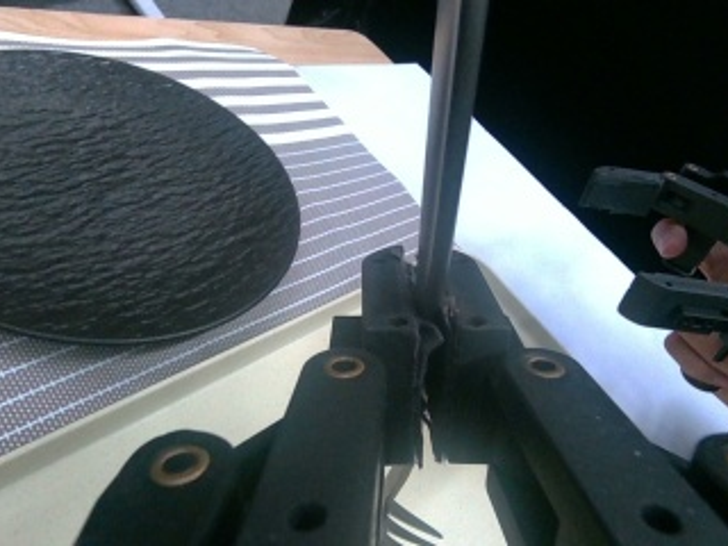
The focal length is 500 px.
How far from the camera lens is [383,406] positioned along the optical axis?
0.066m

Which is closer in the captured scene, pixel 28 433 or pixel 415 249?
pixel 28 433

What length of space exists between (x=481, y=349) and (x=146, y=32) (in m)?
0.456

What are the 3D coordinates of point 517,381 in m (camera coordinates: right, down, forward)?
(0.022, 0.015, 0.069)

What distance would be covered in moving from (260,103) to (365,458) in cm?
39.4

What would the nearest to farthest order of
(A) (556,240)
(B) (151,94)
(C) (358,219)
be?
1. (B) (151,94)
2. (C) (358,219)
3. (A) (556,240)

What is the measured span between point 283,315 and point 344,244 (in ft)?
0.266

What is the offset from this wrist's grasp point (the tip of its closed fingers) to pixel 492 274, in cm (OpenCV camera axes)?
(8.9, -0.7, 26.9)

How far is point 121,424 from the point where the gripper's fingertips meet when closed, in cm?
15.5

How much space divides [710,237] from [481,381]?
24.8cm

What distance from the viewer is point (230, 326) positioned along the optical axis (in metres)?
0.264

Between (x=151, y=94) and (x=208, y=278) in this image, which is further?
(x=151, y=94)

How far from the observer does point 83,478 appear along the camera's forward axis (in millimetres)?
190

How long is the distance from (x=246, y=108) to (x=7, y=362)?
0.259 metres

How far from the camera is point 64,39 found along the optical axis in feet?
1.200

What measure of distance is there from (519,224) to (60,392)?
0.397 metres

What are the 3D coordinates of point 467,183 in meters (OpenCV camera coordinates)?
(0.100, -0.087, 0.478)

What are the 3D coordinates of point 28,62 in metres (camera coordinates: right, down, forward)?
(-0.194, -0.122, 0.286)

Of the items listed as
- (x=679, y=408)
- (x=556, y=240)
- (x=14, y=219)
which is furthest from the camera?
(x=556, y=240)

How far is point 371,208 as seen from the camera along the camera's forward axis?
0.385 metres

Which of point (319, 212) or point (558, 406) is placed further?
point (319, 212)

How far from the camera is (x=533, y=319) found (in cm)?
36.9

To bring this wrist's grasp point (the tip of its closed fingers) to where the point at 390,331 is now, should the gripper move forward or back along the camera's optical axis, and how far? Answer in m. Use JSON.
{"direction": "back", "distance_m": 0.033}

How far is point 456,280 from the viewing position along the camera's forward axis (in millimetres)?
96

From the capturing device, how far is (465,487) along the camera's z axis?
0.265m

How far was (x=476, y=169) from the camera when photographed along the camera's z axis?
1.656ft

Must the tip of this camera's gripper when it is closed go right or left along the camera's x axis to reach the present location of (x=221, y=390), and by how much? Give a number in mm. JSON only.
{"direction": "left", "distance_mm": 79}
